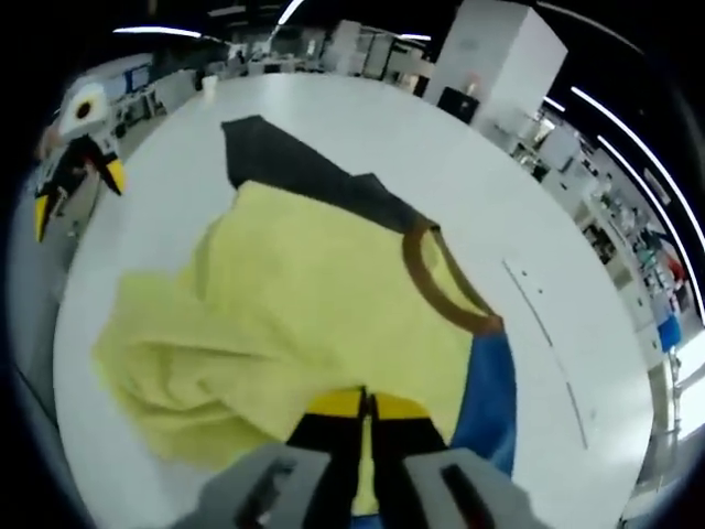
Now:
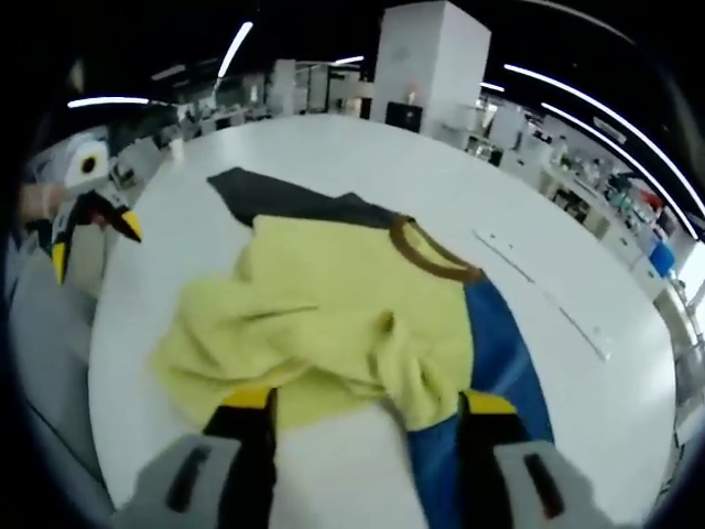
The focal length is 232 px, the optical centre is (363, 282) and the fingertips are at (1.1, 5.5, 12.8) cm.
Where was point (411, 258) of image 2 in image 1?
[419, 283]
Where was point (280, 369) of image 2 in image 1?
[215, 409]
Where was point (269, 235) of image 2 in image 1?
[252, 211]
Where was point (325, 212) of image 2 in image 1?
[333, 193]
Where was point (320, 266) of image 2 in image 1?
[299, 268]
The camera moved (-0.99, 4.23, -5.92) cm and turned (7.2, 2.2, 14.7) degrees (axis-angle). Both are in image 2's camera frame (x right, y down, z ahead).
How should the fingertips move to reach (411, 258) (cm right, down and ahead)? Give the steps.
Match in image 1: (419, 283)
Lens distortion: small
Without the rotation = (419, 283) rotated by (-7.2, -2.2, -14.7) degrees = (412, 299)
Parallax in y = 299 - 258 = 41 px
Pixels from centre = 299 - 282 = 17 px
Depth = (focal length · move down - pixels from centre · move ahead) / parallax = (232 · 4.23 - 17 · (-5.92)) / 41 = (981.36 - (-100.64)) / 41 = 1082 / 41 = 26.4 cm
Right of the camera = (x - centre x) · depth / focal length = (411 - 363) · 26.4 / 232 = 5.5 cm
Down from the camera = (y - centre y) · depth / focal length = (258 - 282) · 26.4 / 232 = -2.7 cm
Offset = (right, down, depth) - fingertips = (5.5, -2.7, 26.4) - (1.1, 5.5, 12.8) = (4.4, -8.2, 13.6) cm
Between the fingers? no
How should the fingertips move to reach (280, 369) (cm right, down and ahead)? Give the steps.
Match in image 1: (215, 409)
Lens distortion: too large to triangulate
Estimated depth ≈ 14.8 cm
Right of the camera ≈ -5.9 cm
Down from the camera ≈ 6.1 cm
Offset = (right, down, depth) - fingertips = (-5.9, 6.1, 14.8) - (1.1, 5.5, 12.8) = (-7.0, 0.6, 2.0) cm
Between the fingers? no
